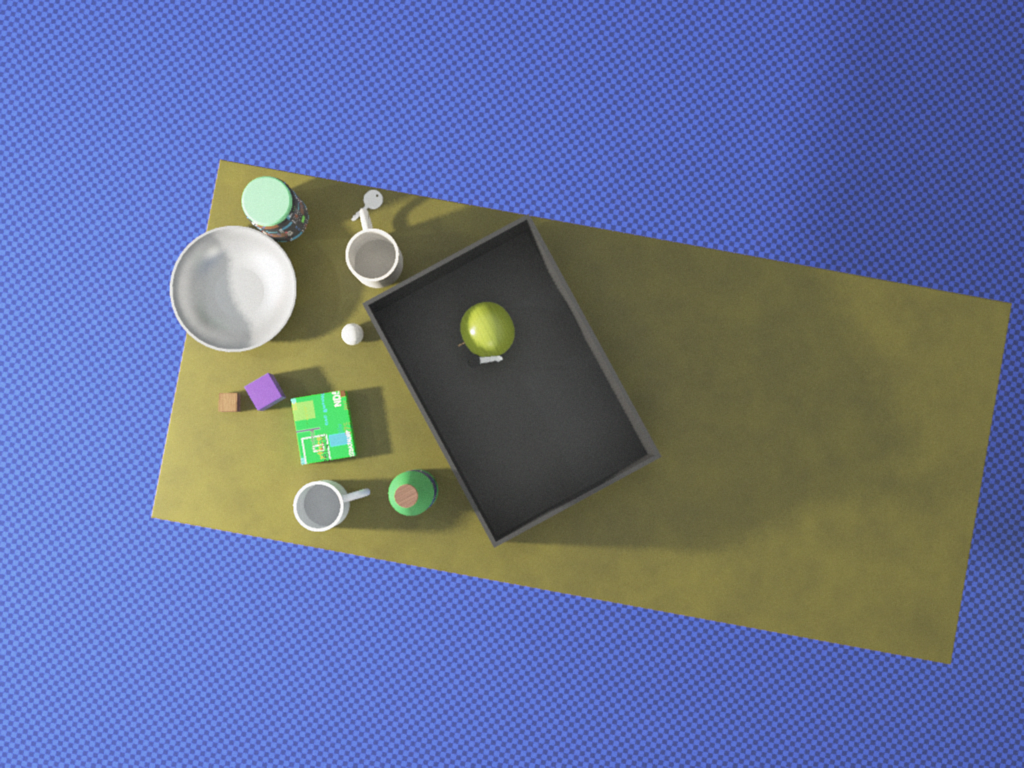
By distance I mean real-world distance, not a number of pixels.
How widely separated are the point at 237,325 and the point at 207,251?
0.376ft

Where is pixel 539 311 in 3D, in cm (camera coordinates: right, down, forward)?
(4.0, -10.5, 207.7)

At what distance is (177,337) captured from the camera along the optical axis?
2.878 m

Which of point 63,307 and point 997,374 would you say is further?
point 63,307

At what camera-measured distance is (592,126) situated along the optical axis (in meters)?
2.895

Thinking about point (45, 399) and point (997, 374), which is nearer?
point (997, 374)

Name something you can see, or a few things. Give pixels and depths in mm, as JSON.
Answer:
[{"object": "cube", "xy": [265, 392], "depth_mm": 2036}, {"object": "mug", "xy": [323, 504], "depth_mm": 2065}]

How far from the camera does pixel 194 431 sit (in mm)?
2073

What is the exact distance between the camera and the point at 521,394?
81.58 inches

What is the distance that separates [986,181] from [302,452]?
5.246 ft

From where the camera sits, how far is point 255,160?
2892 millimetres

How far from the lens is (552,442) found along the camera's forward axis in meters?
2.069

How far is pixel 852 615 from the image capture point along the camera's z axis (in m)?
2.062

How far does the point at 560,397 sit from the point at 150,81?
4.316 feet

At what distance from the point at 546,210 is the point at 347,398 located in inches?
37.55

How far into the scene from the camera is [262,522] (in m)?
2.068

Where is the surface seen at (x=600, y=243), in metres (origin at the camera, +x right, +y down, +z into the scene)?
(0.129, -0.205, 2.084)
